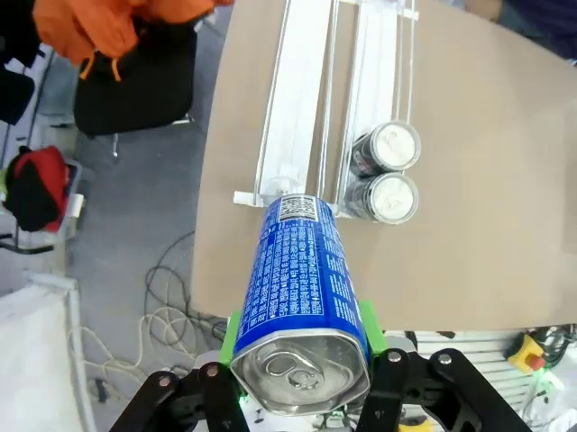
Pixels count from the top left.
- Please give distance of the blue-and-white can at pixel (301, 288) from the point at (352, 351).
- The distance is about 2.9 cm.
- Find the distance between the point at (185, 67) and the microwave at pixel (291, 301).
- I can't spot any microwave.
